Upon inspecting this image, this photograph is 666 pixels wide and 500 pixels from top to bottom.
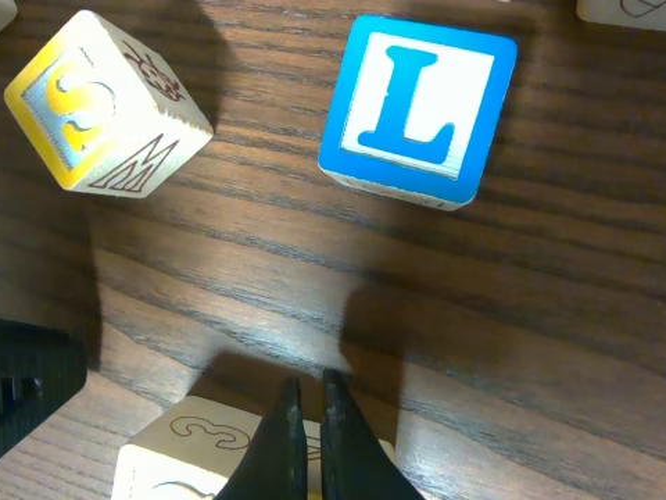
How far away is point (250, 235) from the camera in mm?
121

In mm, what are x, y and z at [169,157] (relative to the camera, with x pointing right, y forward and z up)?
(-43, 115, 24)

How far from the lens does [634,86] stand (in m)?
0.105

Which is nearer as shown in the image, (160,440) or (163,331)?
(160,440)

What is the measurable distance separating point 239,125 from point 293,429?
0.269 ft

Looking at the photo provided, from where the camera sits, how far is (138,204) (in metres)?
0.126

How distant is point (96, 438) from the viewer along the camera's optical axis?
0.432ft

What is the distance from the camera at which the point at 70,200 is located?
13.0cm

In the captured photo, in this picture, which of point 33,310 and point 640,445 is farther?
point 33,310

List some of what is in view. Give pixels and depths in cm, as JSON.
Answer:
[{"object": "tilted yellow-faced cube", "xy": [103, 103], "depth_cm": 9.4}, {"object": "pale numbered cube", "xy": [192, 447], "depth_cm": 10.0}]

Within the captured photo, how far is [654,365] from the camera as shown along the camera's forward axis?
0.350ft

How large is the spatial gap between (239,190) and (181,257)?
0.026 metres

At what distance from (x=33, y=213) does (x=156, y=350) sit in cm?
5.8

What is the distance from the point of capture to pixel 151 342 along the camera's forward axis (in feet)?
0.418

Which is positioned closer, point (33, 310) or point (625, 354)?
point (625, 354)

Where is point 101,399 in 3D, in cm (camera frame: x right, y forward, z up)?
(-7.0, 13.1, -4.5)

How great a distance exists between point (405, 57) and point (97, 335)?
0.114 metres

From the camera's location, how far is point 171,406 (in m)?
0.127
